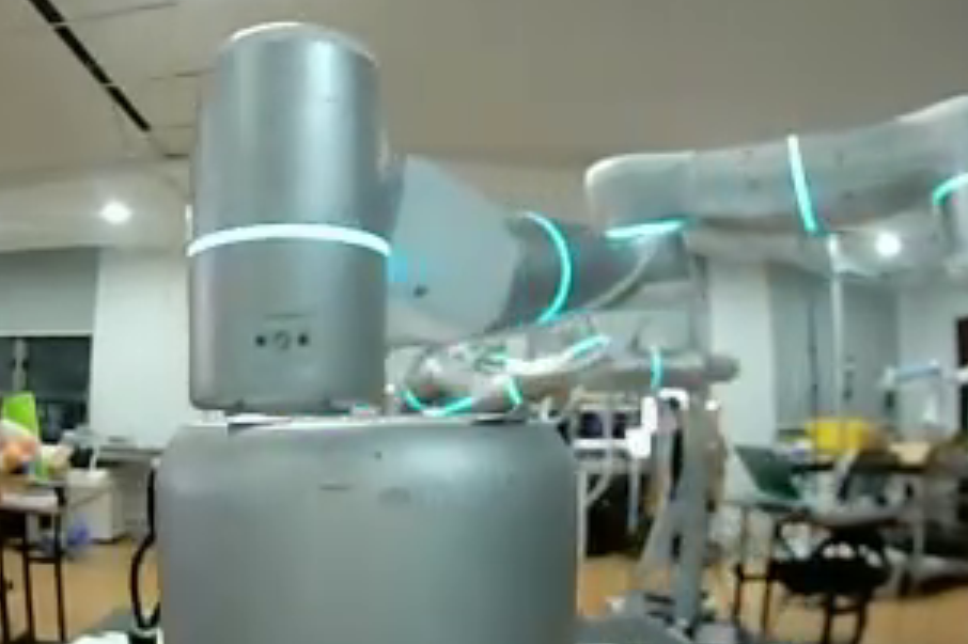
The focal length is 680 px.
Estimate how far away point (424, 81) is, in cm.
306.1
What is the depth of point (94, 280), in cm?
499.8
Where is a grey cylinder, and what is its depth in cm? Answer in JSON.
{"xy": [286, 174], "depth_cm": 28.8}
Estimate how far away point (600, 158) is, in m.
3.841
